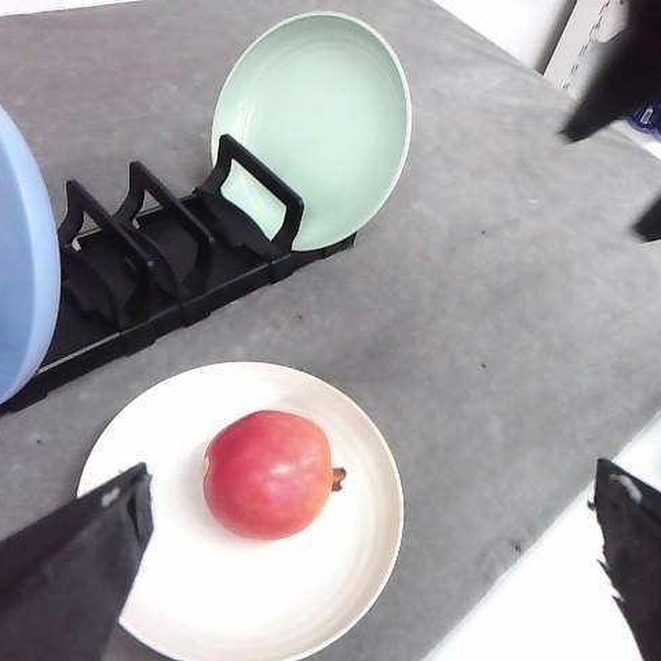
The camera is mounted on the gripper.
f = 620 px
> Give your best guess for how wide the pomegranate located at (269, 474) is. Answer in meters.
0.079 m.
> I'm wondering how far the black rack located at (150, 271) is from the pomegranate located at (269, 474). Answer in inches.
6.9 in.
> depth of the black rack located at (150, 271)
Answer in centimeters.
44.4 cm.
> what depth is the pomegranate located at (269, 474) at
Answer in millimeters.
366 mm.
